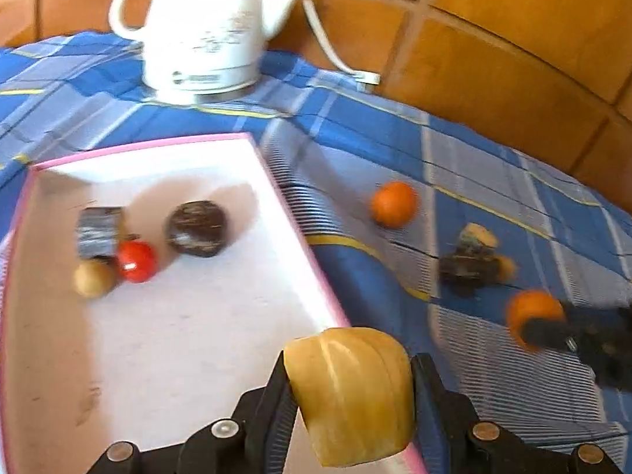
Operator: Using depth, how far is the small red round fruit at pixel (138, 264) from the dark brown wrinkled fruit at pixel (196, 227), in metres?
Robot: It comes to 0.044 m.
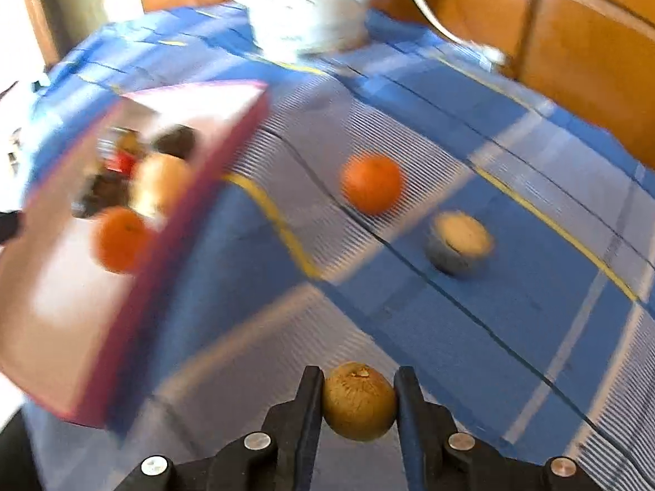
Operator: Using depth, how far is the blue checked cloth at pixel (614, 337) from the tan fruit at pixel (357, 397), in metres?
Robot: It comes to 0.190 m.
